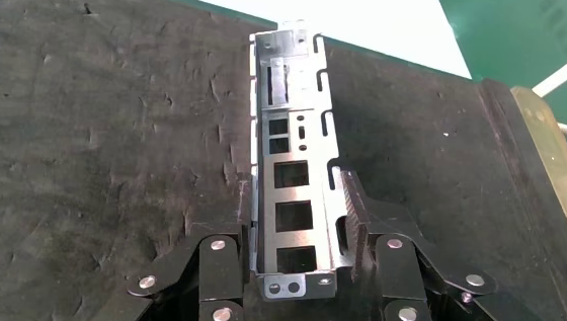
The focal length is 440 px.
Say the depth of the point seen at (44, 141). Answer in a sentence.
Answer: As far as I can tell, the point seen at (44, 141) is 15.2 cm from the camera.
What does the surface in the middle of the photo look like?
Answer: dark, worn and scuffed
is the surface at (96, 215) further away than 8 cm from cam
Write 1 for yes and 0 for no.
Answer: 1
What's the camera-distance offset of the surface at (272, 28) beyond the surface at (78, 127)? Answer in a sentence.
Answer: The offset in depth of the surface at (272, 28) relative to the surface at (78, 127) is 7.7 cm.
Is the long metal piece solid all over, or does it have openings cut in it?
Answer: it has openings cut in it
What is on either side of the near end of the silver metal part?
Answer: the black gripper fingers
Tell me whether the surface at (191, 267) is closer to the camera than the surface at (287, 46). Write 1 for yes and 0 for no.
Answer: 1
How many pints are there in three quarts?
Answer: six pints
